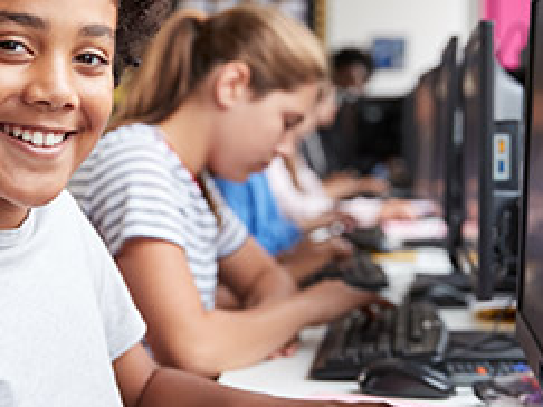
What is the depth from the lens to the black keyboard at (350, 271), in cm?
218.1
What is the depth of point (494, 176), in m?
1.49
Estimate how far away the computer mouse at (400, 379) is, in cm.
137.5
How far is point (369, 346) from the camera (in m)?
1.62
